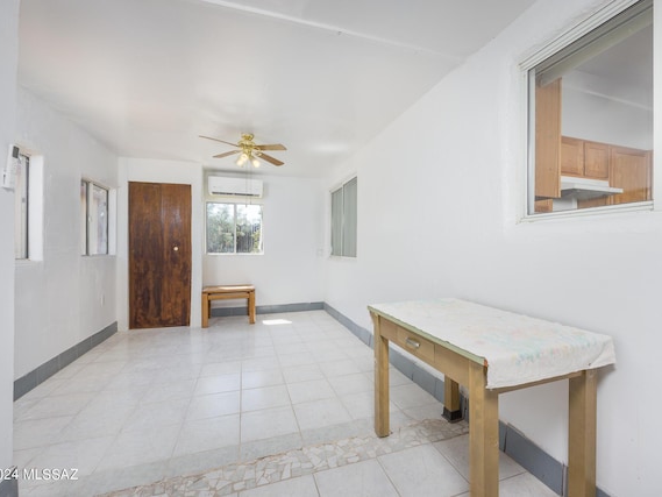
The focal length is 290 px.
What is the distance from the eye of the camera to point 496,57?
5.57 ft

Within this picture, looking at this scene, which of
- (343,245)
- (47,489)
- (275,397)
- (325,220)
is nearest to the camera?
(47,489)

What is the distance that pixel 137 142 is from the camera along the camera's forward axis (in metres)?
3.75

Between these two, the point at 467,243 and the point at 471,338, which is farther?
the point at 467,243

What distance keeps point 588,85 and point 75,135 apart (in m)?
4.56

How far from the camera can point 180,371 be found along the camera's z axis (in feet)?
9.56

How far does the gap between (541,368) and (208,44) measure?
2.47m

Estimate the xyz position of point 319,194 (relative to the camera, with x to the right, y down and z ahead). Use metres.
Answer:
(-0.20, -1.02, 5.60)

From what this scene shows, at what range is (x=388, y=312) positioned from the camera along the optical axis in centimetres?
163

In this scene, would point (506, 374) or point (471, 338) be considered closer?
point (506, 374)

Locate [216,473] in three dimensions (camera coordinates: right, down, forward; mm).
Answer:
(-593, 1185, 1574)

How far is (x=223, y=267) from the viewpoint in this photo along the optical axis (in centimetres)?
523

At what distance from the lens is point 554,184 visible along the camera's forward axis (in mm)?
1521

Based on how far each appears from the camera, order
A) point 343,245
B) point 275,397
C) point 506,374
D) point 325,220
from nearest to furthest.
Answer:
point 506,374
point 275,397
point 343,245
point 325,220

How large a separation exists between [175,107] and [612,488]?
12.5ft

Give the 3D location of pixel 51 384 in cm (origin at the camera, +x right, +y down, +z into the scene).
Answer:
(-240, 118, 268)

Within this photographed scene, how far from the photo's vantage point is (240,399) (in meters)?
2.35

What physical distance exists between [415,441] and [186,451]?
1.36 m

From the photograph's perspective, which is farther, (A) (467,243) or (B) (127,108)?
(B) (127,108)

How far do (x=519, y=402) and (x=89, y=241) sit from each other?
4671mm

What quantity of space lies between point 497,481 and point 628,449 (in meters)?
0.62

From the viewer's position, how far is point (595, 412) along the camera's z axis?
1152 mm

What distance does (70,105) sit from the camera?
9.23ft
